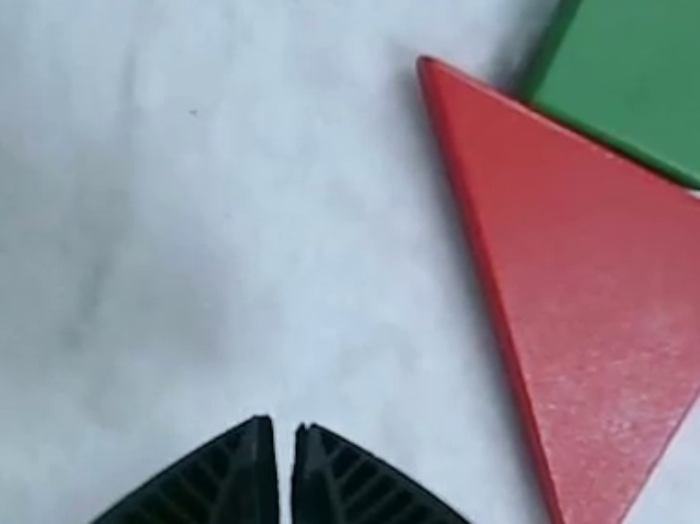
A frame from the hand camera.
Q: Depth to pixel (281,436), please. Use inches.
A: 5.8
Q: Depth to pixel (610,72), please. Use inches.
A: 5.3
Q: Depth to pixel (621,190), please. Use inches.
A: 5.4
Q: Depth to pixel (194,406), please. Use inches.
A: 5.7
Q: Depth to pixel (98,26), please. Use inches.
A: 5.3
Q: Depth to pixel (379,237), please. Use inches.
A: 5.7
